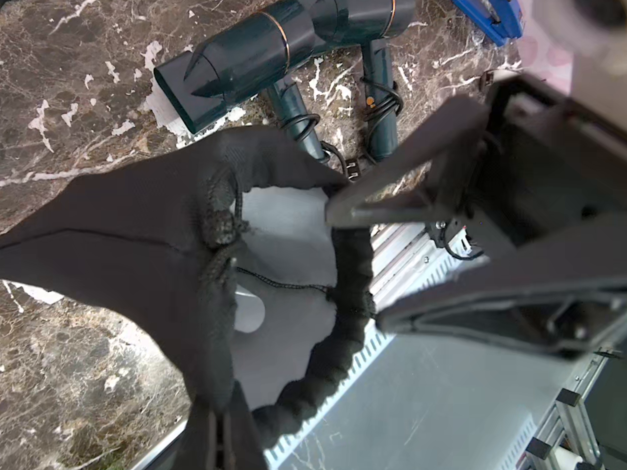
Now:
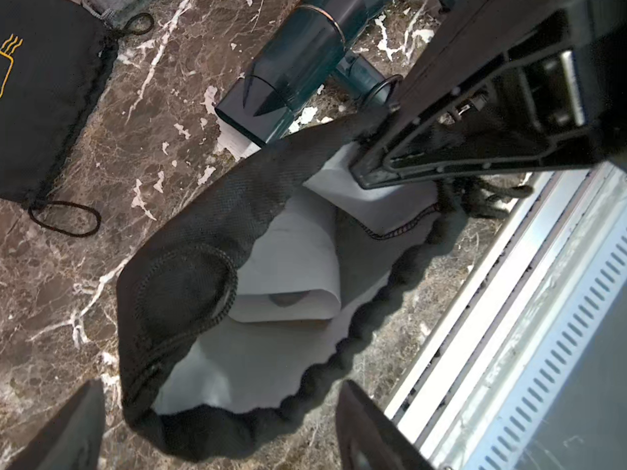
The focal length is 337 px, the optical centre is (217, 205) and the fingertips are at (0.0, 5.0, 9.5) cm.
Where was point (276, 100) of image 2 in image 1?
[216, 88]
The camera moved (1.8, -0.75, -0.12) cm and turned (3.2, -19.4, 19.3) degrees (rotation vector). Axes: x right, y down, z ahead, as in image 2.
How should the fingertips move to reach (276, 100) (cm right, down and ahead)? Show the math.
Same point in image 1: (216, 88)
Lens distortion: small, but non-square pixels can throw off triangulation
Estimated depth: about 30.5 cm
Right of the camera: about 5.3 cm
Down from the camera: about -8.9 cm
From the fingertips = (right, down, depth) - fingertips = (5.3, -8.9, 30.5) - (0.0, 5.0, 9.5) = (5.3, -13.9, 21.0) cm
Is that point where the fingertips would close? no
